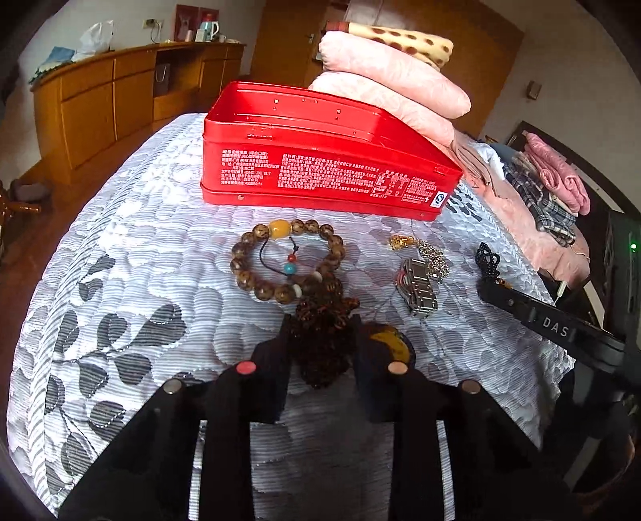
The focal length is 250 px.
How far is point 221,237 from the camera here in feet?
0.523

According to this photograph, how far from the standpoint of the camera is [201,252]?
14.6 centimetres

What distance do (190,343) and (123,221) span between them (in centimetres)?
11.7

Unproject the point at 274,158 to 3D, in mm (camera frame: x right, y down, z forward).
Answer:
(-34, -75, 163)

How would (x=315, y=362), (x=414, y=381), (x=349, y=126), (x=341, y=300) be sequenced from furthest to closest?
(x=349, y=126) → (x=341, y=300) → (x=315, y=362) → (x=414, y=381)

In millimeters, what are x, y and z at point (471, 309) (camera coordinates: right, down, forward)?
(127, 39, 180)

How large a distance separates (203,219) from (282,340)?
118mm

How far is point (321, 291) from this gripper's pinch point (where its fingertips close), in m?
0.021

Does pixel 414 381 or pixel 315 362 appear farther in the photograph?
pixel 315 362

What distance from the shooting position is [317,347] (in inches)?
4.66

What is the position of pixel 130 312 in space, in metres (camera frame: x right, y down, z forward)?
(-0.106, 0.027, 0.104)

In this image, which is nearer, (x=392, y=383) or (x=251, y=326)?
(x=392, y=383)

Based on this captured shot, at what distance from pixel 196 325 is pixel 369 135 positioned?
0.399m

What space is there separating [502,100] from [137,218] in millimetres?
3940

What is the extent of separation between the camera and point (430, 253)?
0.210 meters

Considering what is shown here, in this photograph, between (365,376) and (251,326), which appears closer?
(365,376)

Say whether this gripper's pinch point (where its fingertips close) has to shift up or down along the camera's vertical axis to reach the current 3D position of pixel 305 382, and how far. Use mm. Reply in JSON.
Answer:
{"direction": "down", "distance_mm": 24}

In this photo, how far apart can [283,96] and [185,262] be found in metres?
0.301

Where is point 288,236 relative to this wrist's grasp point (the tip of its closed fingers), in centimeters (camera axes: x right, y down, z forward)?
(-2.5, -5.5, 4.9)

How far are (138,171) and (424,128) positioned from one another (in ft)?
3.294

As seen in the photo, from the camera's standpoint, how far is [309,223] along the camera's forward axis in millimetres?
178

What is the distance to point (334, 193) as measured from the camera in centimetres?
20.0

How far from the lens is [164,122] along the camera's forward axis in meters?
1.314

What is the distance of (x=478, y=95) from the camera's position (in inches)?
90.75

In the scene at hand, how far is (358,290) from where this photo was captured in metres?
0.161

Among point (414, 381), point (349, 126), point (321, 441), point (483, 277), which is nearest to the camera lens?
point (414, 381)

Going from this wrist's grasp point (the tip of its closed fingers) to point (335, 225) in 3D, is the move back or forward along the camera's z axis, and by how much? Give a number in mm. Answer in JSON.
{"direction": "forward", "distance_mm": 72}
